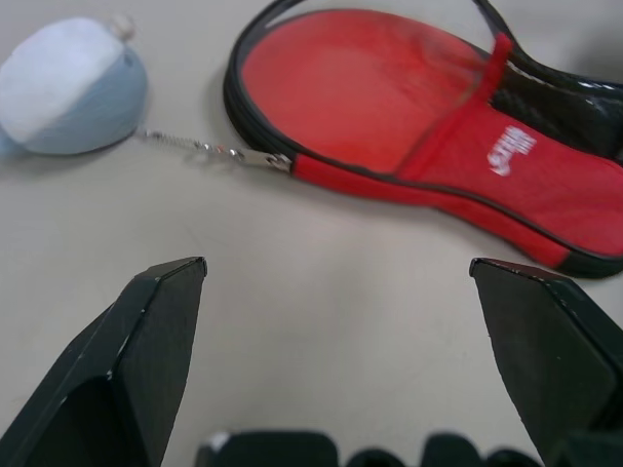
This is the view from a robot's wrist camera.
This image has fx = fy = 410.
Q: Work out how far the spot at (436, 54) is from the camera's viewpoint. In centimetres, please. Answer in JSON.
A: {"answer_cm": 28.3}
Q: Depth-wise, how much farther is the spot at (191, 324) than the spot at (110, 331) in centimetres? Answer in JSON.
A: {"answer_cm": 3.0}
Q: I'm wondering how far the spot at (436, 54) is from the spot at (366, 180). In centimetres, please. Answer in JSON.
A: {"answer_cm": 13.2}
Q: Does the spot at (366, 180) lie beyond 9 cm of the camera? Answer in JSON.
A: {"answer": true}
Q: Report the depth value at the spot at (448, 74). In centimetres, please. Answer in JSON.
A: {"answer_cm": 27.4}
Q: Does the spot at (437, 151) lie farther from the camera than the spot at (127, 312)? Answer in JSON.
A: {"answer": true}
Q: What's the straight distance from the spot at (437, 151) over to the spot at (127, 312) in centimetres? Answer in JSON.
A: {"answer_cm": 20.5}
